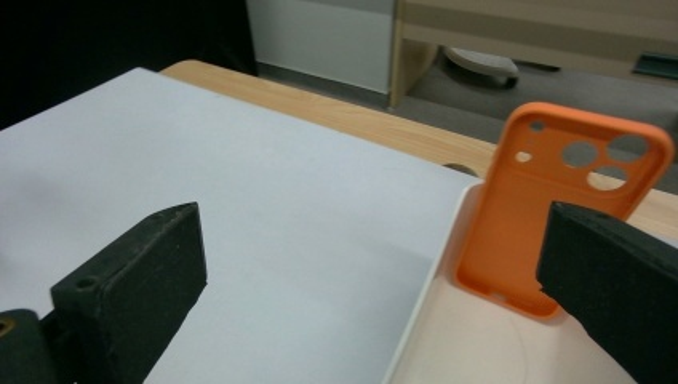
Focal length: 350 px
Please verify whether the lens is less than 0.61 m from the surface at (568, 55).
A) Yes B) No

B)

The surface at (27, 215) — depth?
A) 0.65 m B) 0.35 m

B)

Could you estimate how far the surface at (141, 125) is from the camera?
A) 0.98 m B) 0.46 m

B)

